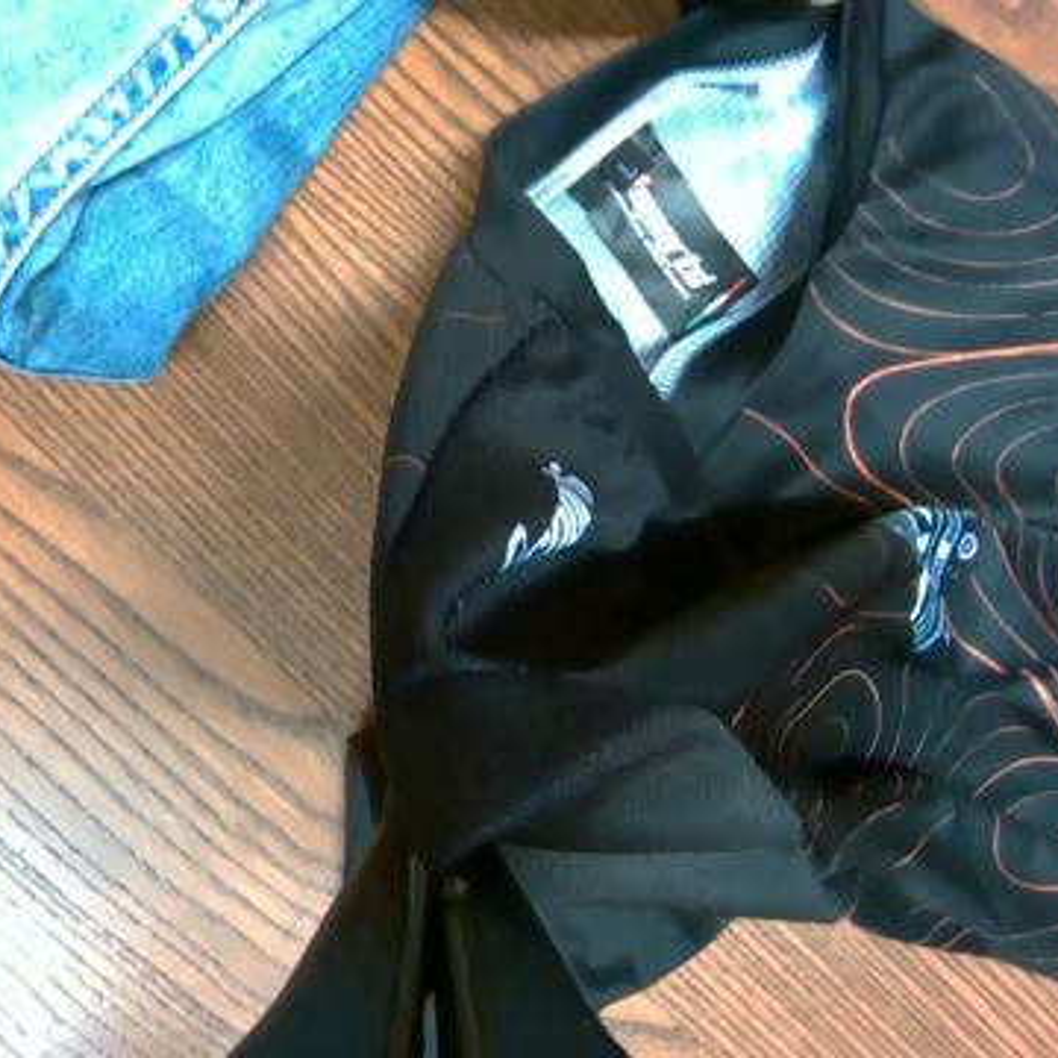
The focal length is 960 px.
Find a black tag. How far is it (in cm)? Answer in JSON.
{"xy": [686, 268], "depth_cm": 25.8}
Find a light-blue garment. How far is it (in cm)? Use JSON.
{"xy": [92, 133], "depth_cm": 21.2}
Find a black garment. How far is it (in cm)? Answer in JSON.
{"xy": [947, 559], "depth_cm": 25.7}
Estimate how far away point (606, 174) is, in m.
0.255
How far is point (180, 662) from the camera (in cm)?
25.1
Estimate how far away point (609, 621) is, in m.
0.252
